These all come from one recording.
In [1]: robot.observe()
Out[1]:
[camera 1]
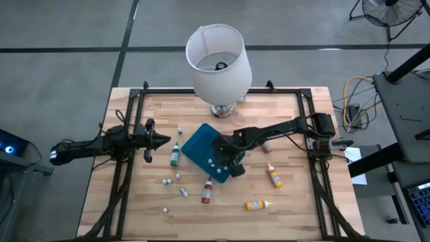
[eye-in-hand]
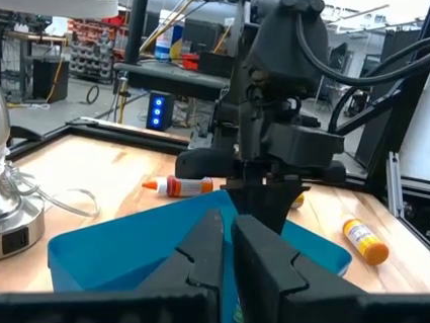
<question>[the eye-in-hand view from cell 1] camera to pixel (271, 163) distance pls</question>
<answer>327 mm</answer>
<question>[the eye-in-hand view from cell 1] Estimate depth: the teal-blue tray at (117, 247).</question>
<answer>336 mm</answer>
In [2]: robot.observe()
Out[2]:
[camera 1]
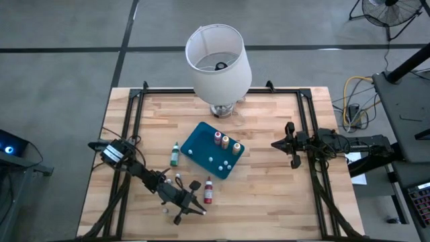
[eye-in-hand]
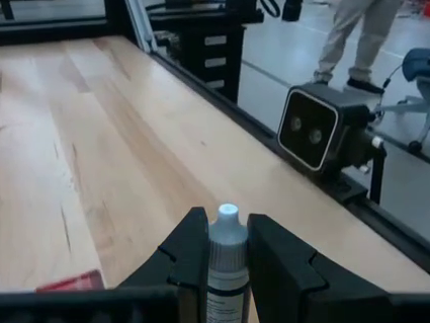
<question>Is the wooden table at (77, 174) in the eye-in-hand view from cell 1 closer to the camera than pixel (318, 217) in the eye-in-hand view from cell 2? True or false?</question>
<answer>false</answer>
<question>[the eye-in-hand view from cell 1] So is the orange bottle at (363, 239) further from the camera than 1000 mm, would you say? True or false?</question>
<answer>false</answer>
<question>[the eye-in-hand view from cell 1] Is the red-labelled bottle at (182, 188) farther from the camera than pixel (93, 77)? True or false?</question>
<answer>false</answer>
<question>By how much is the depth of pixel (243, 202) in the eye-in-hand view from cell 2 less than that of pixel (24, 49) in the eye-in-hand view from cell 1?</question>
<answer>3516 mm</answer>
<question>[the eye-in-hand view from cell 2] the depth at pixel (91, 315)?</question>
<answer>34 mm</answer>
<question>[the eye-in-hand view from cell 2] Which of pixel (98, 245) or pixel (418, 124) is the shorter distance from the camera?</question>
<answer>pixel (98, 245)</answer>
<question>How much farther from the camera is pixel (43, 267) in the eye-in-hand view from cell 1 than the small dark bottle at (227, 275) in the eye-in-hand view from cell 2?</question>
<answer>273 mm</answer>
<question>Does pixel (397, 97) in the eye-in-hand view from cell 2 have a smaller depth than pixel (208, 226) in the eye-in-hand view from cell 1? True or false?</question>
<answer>false</answer>
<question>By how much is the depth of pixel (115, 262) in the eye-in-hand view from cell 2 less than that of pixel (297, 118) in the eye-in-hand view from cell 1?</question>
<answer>159 mm</answer>
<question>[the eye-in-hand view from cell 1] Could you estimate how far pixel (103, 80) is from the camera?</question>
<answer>4644 mm</answer>
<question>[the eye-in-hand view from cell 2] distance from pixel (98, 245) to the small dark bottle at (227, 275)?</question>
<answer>93 mm</answer>
